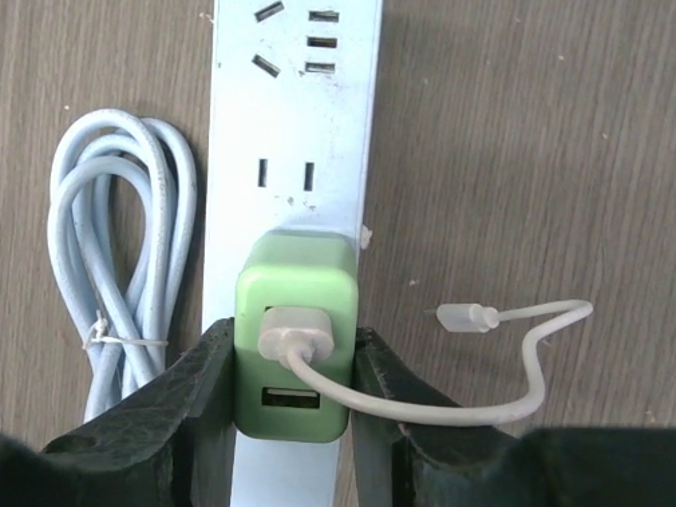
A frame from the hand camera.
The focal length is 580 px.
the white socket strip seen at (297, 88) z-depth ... 15 cm
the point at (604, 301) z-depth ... 22 cm
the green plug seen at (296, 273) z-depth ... 12 cm
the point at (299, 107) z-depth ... 15 cm
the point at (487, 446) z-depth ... 8 cm
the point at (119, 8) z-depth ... 23 cm
